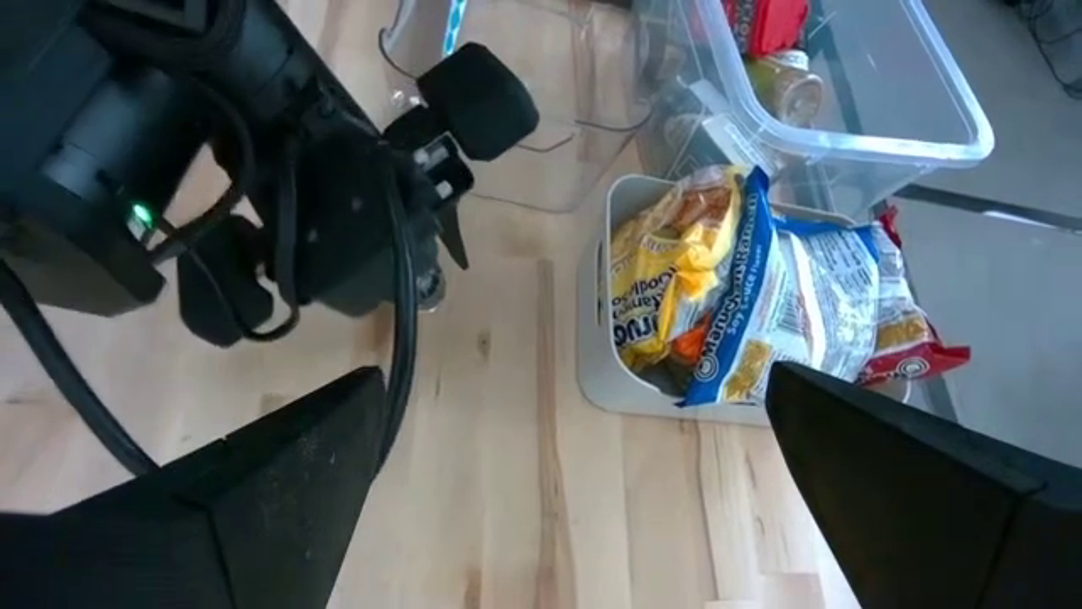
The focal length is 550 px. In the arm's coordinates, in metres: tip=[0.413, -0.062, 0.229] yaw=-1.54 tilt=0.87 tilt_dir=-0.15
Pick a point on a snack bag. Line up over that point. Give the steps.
Snack bag: at (673, 242)
Where the gripper would land: (469, 524)
Error right in the picture ≈ 0.096 m
Error up in the picture ≈ 0.139 m
Picture right, in the arm's axes = (cos(yaw), sin(yaw)) = (cos(-1.54), sin(-1.54)) = (0.031, -1.000)
Picture up, in the arm's axes = (-sin(yaw), cos(yaw)) = (1.000, 0.031)
Move = error right × picture right + error up × picture up = 0.096 × (0.031, -1.000) + 0.139 × (1.000, 0.031) = (0.142, -0.092) m
Target = tip + move = (0.413, -0.062) + (0.142, -0.092) = (0.555, -0.154) m
Distance to move = √(0.142² + (-0.092)²) = 0.169 m
Lined up already (within 0.02 m)? 0.169 ≥ 0.02, so no
